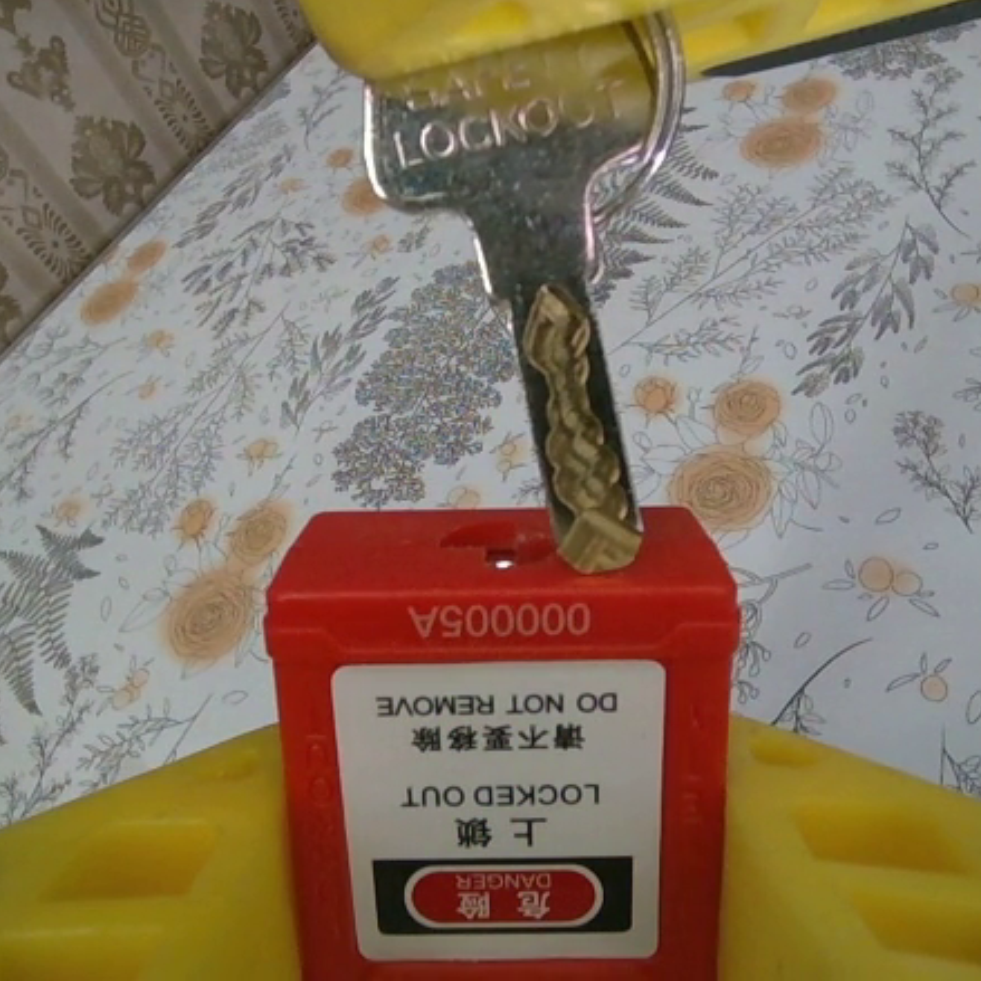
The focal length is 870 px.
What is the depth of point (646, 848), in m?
0.08
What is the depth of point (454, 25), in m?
0.06
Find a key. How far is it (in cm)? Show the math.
Position in the image: (512, 157)
Opposite edges: (507, 49), (632, 559)
Apparent span = √((632 - 507)² + (559 - 49)²) = 525 px
Actual span ≈ 4.2 cm
Distance = focal length · actual span / apparent span = 870 · 4.2 / 525 = 7.0 cm
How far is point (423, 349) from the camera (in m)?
0.44
